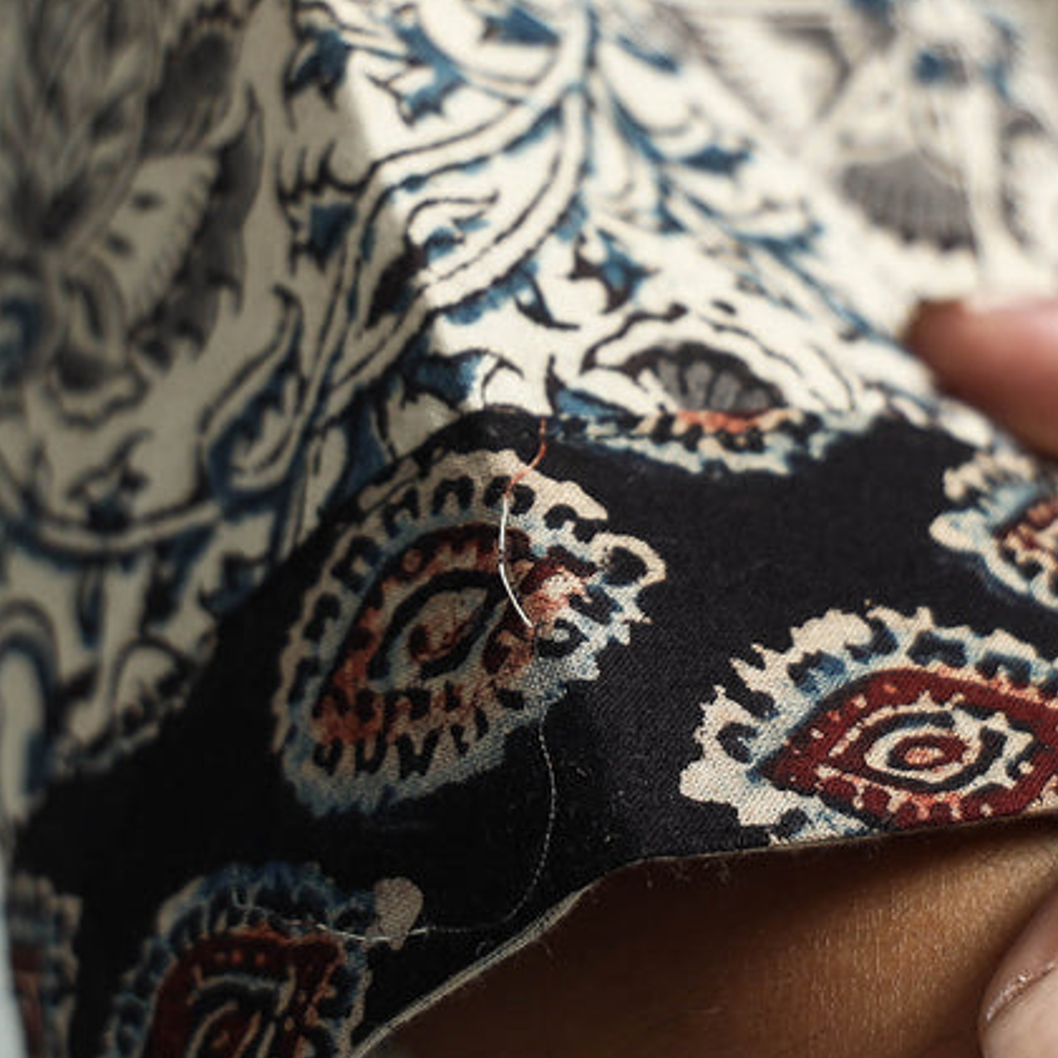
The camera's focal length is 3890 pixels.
the loose thread seen at x=507, y=527 distance to camera = 13.0 inches
point x=709, y=404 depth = 13.8 inches
lens-to-point x=222, y=364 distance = 14.2 inches
straight-line distance point x=709, y=404 to the loose thread seen at x=507, y=527 = 1.1 inches
